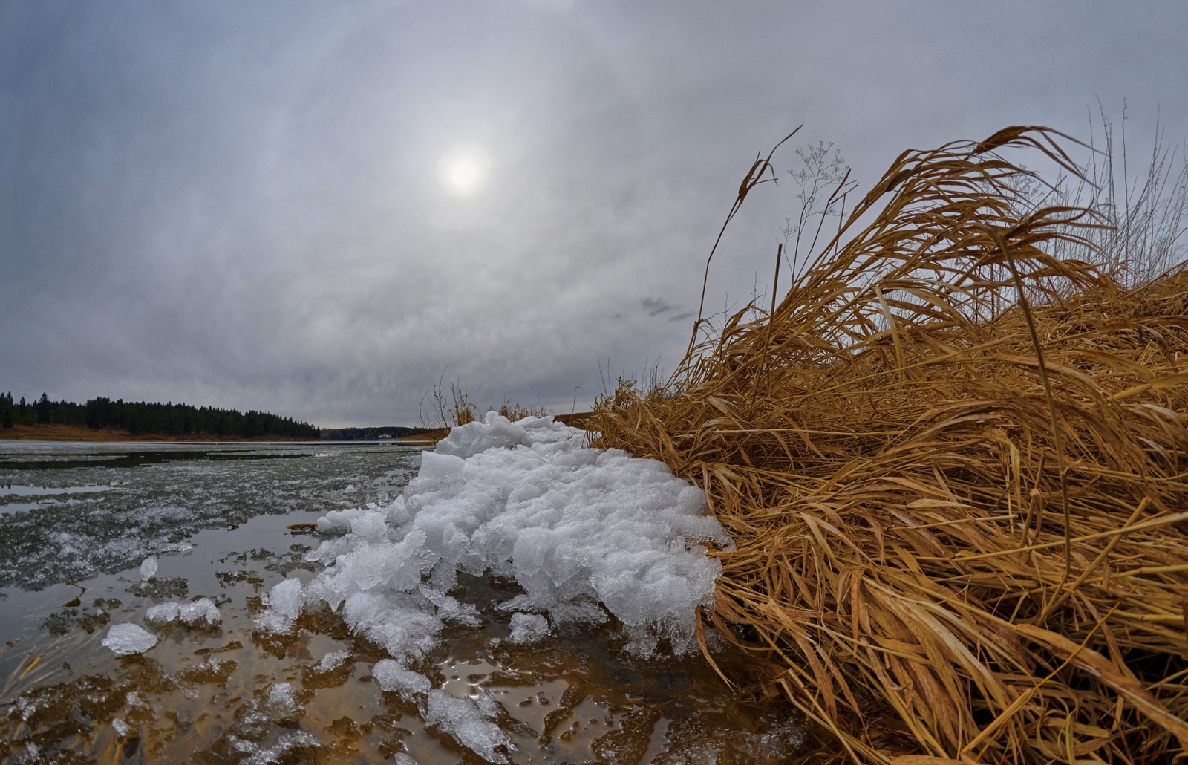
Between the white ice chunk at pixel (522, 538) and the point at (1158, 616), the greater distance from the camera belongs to the white ice chunk at pixel (522, 538).
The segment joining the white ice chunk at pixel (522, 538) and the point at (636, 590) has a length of 0.243 m.
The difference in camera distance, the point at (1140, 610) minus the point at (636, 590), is -0.256 m.
